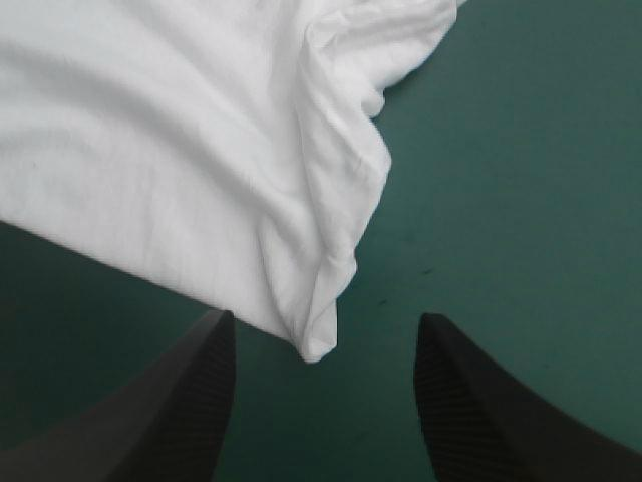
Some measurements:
Q1. Estimate the true distance between the T-shirt near (172, 141) and the spot at pixel (480, 281). In mm, please. Leave out the unit.
A1. 200

Q2. Estimate the true distance between the spot at pixel (516, 85) and the spot at pixel (279, 454). In mm, please. Leave out the unit.
A2. 258

Q3. Estimate the true distance between the spot at pixel (290, 383) and the spot at pixel (216, 134). In mm, please. Leave out the unit.
A3. 152

Q4. Estimate the true distance between the spot at pixel (175, 51) and the spot at pixel (289, 356). In mm, please. Leave out the unit.
A4. 193

